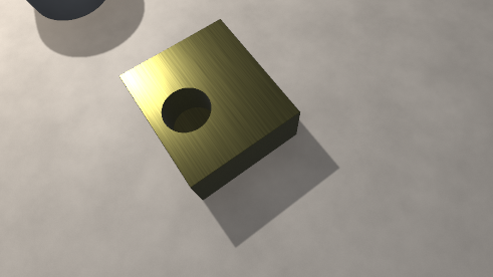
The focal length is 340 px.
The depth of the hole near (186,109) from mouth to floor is 0.043 metres.
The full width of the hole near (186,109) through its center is 0.046 metres.
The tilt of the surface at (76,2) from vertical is 4°.
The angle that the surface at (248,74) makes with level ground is 0°.
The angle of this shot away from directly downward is 21°.
